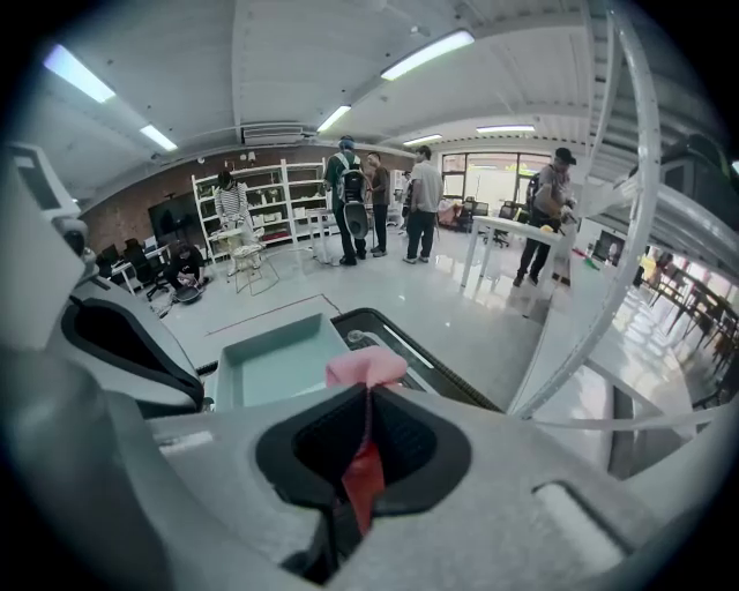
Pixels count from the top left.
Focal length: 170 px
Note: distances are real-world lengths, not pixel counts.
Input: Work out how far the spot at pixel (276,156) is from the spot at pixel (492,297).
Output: 504cm
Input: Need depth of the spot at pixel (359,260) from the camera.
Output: 258cm
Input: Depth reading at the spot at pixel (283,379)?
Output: 24cm
